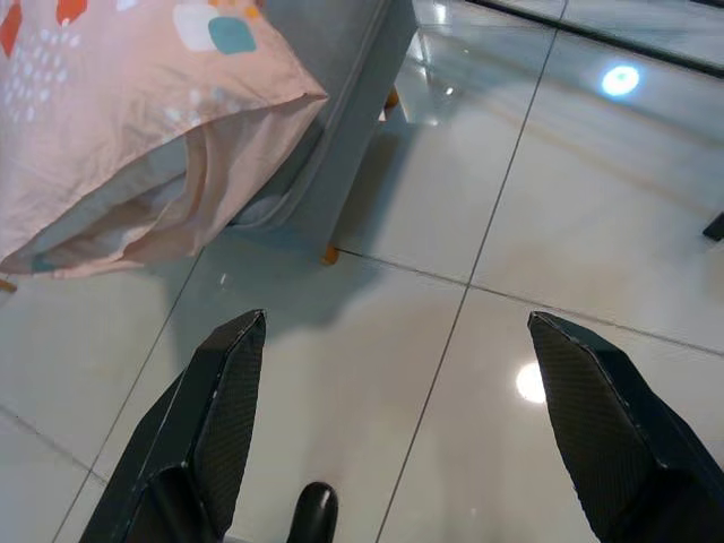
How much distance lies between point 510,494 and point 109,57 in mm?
780

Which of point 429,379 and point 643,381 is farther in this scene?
point 429,379

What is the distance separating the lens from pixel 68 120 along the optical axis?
1.592 feet

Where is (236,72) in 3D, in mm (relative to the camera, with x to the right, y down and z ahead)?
(-123, -197, 468)

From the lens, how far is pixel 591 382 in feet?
0.28

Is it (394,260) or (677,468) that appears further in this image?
(394,260)

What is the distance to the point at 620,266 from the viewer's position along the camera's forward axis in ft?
2.58

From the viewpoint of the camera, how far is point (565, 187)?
86.6cm

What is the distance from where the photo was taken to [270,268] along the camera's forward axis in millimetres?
992

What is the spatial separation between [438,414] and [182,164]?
55.4 cm

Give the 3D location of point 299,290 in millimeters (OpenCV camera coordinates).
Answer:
(-121, 51, 950)

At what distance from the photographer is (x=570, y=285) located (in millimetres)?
789

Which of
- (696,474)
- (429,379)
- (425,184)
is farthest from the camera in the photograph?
(425,184)

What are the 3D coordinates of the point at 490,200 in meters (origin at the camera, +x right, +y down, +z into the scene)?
(0.260, -0.127, 0.897)

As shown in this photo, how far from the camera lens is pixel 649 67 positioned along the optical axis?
2.988 ft

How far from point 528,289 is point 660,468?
0.78m

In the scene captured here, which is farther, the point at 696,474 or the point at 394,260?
the point at 394,260

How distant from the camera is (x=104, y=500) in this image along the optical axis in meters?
0.06

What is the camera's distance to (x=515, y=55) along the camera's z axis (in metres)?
1.01

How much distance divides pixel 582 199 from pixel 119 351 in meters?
1.03

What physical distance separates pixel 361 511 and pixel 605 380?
30.15 inches

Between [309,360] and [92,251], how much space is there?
44.1 centimetres

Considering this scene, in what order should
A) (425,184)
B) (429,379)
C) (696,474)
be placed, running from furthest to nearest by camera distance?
(425,184)
(429,379)
(696,474)
